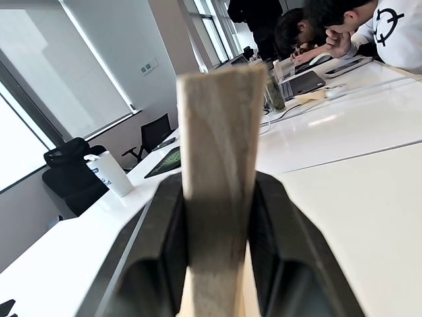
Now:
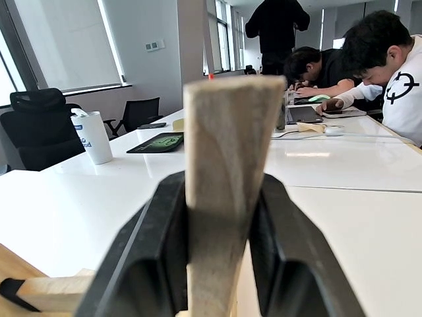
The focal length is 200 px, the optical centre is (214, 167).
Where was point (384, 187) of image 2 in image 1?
[393, 143]
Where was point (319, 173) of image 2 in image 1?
[321, 147]
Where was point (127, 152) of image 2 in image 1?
[145, 177]
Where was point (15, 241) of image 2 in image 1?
[64, 287]
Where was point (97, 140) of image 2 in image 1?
[114, 176]
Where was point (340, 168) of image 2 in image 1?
[344, 134]
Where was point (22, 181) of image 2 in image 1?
[67, 230]
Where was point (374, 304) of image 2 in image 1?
[381, 289]
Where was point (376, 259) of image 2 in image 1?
[383, 234]
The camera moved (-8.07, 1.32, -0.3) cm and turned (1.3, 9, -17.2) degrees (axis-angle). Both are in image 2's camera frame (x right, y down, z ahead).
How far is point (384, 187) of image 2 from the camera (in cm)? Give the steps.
Same point in image 1: (393, 143)
Lens distortion: small
Without the rotation = (393, 143) rotated by (-1.3, -9, 17.2) degrees = (342, 193)
Parallax in x = 342 - 384 = -42 px
Pixels from centre = 342 - 214 = 128 px
Depth = (focal length * move right - pixels from centre * move ahead) / parallax = (200 * (-8.07) - 128 * (-0.3)) / (-42) = (-1614 - (-38.4)) / (-42) = -1575.6 / (-42) = 37.5 cm
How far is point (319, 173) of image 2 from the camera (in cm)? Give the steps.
Same point in image 1: (321, 147)
Lens distortion: small
Without the rotation = (321, 147) rotated by (-1.3, -9, 17.2) degrees = (284, 179)
Parallax in x = 284 - 319 = -35 px
Pixels from centre = 284 - 214 = 70 px
Depth = (focal length * move right - pixels from centre * move ahead) / parallax = (200 * (-8.07) - 70 * (-0.3)) / (-35) = (-1614 - (-21)) / (-35) = -1593 / (-35) = 45.5 cm
